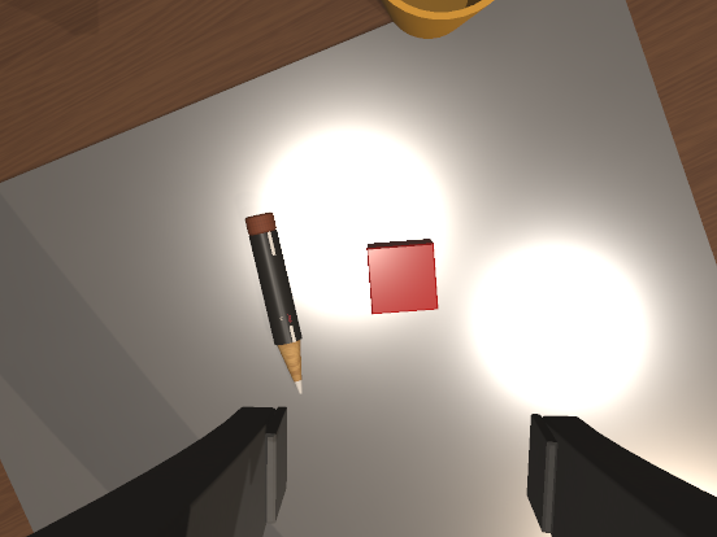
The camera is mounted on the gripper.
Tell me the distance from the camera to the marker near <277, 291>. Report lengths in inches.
~17.7 inches

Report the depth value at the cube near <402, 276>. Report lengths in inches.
~16.8 inches

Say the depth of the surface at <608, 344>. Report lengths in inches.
~18.2 inches

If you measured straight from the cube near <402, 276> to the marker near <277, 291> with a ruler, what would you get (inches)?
~2.9 inches

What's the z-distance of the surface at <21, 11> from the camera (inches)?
~17.9 inches

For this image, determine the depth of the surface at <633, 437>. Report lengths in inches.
~18.4 inches

